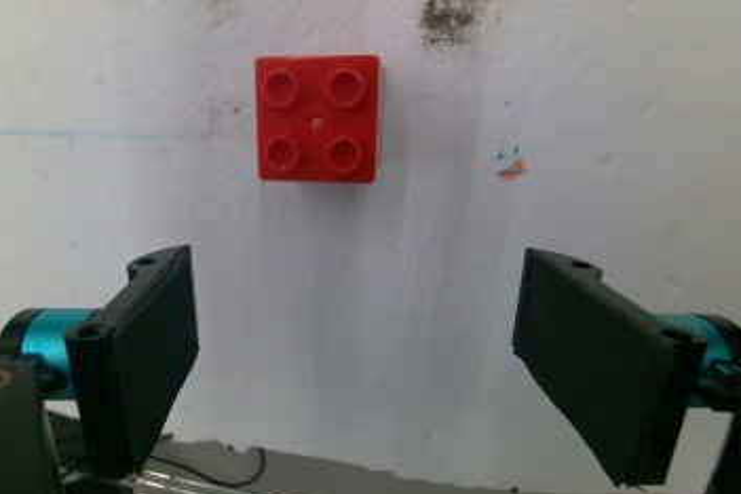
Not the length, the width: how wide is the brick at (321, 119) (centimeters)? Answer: 3.1cm.
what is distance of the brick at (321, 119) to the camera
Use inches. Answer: 4.6in.
